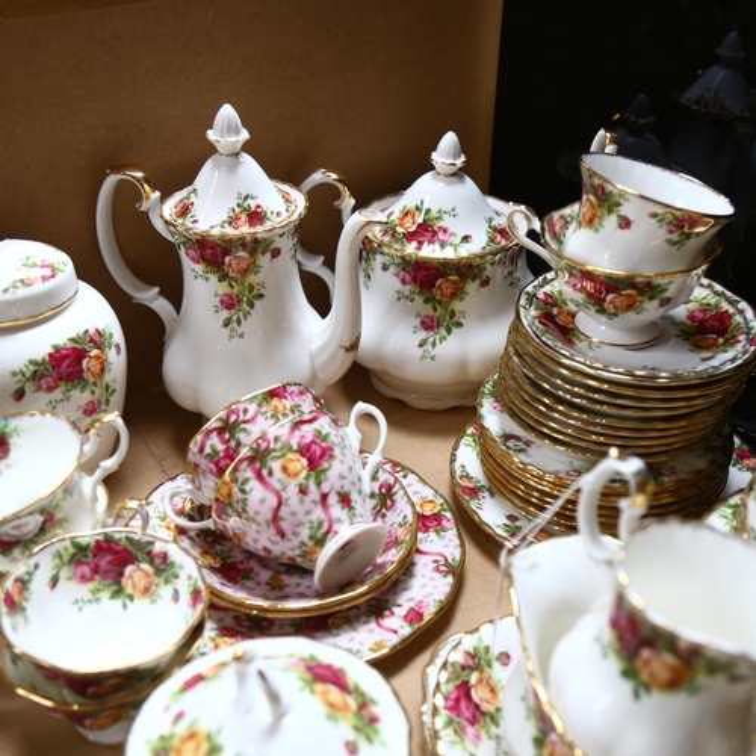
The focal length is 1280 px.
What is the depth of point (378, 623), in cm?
74.9
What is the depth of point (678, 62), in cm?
86.0
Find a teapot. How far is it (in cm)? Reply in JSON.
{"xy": [242, 277], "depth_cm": 83.4}
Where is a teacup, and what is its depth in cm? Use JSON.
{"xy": [303, 496], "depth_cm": 74.6}
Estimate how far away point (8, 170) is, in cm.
82.7
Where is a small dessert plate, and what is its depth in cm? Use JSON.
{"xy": [369, 614], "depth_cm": 75.7}
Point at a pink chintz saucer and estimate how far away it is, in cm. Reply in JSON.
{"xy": [292, 579], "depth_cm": 78.0}
